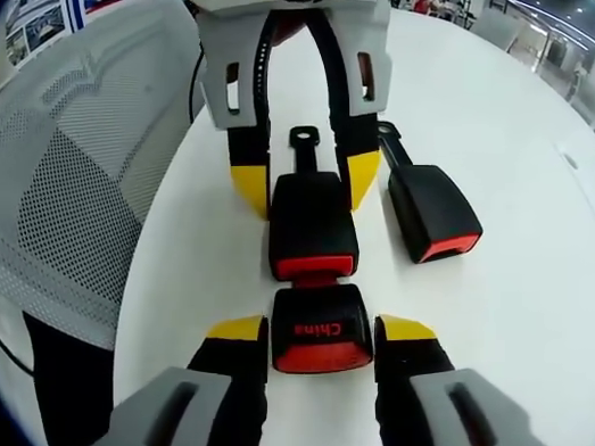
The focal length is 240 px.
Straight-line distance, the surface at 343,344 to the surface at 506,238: 0.174 m.
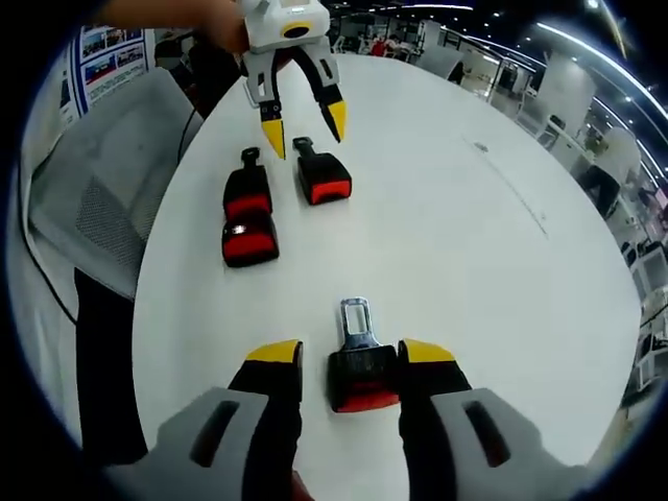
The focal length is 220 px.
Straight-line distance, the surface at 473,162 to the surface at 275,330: 0.436 m.
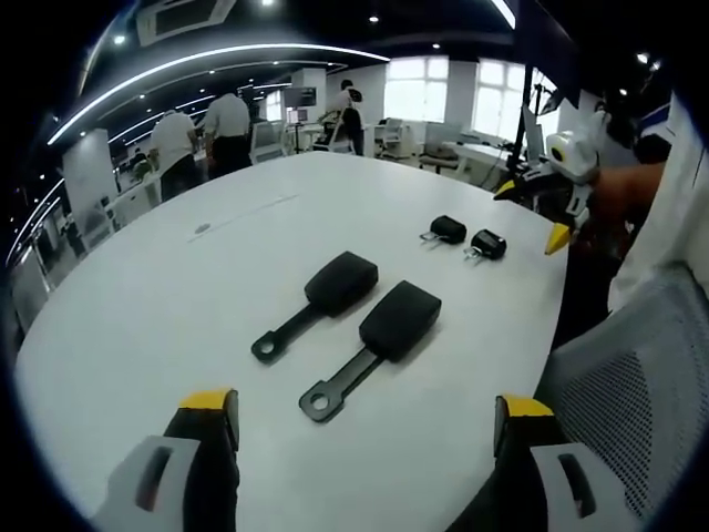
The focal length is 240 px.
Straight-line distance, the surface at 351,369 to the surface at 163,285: 0.306 m.
